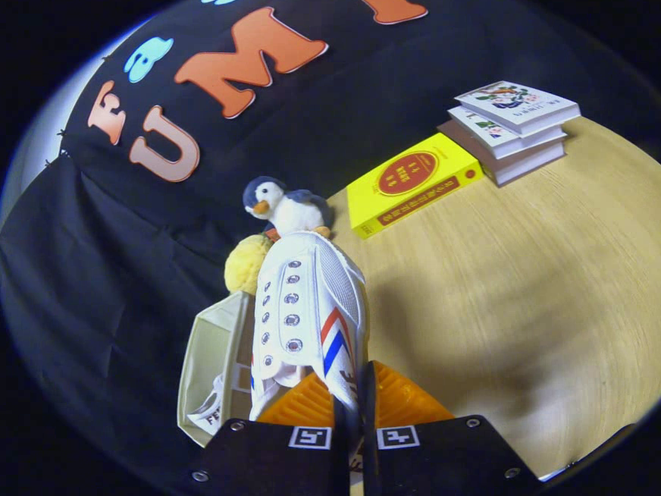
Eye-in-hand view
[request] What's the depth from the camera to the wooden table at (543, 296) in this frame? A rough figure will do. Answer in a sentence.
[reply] From where the picture was taken, the wooden table at (543, 296) is about 19 cm away.
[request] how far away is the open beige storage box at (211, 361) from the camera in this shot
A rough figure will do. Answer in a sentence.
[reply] The range from the camera to the open beige storage box at (211, 361) is 33 cm.
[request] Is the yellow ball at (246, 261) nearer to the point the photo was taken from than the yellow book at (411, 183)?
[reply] Nope.
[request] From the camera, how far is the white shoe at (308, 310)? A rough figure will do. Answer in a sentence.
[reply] The camera sees the white shoe at (308, 310) at a depth of 13 cm.
